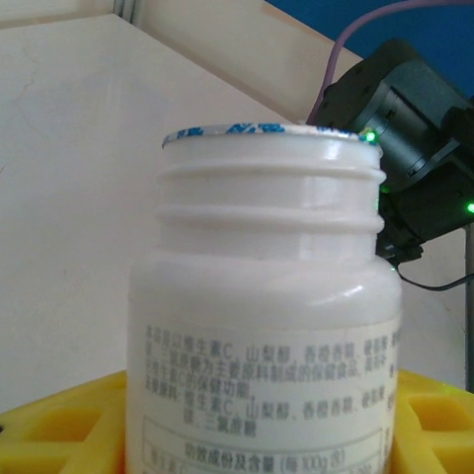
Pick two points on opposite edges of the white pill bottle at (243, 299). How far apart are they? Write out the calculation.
Real size ≈ 4.2 cm
Edges: (131, 297), (399, 302)
Apparent size = √((399 − 131)² + (302 − 297)²) = 268 px
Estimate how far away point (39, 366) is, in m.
0.256
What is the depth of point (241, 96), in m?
0.641
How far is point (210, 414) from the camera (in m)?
0.052
